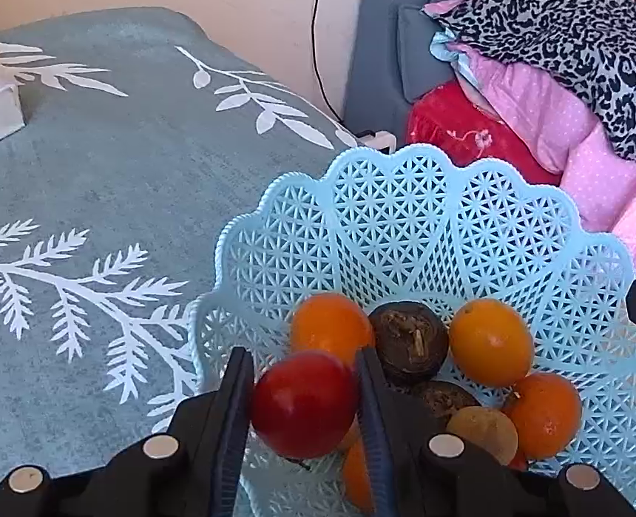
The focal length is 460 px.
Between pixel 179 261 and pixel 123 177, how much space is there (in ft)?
0.285

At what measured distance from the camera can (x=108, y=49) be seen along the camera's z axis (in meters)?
0.410

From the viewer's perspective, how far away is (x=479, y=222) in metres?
0.242

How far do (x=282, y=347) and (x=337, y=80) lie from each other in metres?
1.547

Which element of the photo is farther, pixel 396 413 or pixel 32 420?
pixel 32 420

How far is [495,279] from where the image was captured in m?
0.239

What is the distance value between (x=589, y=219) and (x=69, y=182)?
1.166 m

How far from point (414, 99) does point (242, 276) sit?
1396mm

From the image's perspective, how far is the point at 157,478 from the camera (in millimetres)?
68

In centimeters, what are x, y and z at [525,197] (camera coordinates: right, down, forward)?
(11.5, -3.3, 23.1)

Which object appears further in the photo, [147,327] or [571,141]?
[571,141]

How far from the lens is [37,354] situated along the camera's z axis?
18.5 cm

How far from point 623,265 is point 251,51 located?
132.8 centimetres

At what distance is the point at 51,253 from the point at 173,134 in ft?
0.452

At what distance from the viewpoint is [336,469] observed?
169mm

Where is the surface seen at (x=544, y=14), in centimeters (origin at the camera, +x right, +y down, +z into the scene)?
(71.1, -74.7, 113.7)

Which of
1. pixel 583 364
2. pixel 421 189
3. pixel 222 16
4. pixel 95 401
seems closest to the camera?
pixel 95 401

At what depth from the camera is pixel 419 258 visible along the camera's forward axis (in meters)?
0.245

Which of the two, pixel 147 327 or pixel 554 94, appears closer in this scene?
pixel 147 327

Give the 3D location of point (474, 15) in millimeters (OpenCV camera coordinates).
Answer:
(500, -758, 1229)

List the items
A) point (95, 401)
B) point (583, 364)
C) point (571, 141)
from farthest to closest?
point (571, 141), point (583, 364), point (95, 401)

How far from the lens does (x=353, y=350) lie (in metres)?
0.176

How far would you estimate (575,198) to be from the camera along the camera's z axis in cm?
103.1
